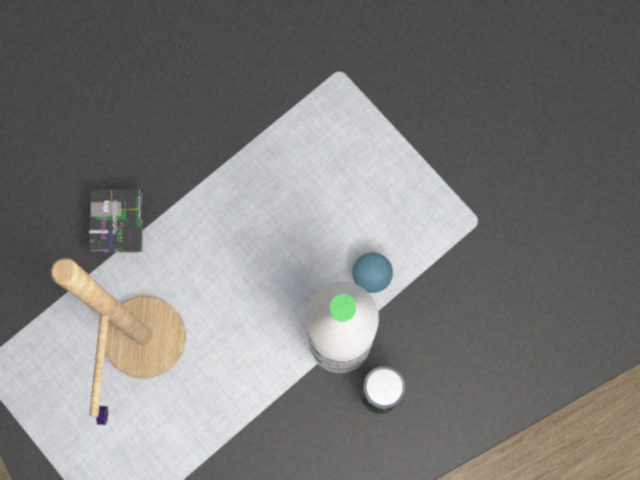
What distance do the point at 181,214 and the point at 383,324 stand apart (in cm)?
33.2

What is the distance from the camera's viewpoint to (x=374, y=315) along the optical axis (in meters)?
1.339

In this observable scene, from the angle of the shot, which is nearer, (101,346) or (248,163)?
(101,346)

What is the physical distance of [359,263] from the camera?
1.551 m

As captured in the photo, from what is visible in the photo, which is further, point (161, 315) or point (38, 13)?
point (38, 13)

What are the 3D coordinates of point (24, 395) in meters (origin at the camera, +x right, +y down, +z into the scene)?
(-0.413, 0.217, 1.563)

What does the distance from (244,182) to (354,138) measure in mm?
174

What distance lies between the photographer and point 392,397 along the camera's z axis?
1.427 metres

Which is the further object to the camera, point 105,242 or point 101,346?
point 105,242

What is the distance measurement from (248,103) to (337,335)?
0.482 m

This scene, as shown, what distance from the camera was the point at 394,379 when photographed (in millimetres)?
1432

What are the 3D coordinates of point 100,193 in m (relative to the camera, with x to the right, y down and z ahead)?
(-0.313, -0.066, 1.595)

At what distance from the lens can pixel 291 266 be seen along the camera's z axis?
160.0 centimetres

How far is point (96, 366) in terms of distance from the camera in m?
1.276

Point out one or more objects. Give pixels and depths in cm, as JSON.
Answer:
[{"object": "bottle", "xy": [341, 326], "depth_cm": 129.7}, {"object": "can", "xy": [382, 390], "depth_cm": 142.9}]

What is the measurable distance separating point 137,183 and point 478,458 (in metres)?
0.986

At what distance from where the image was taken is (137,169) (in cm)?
163.4

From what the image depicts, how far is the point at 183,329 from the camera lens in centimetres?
156.9
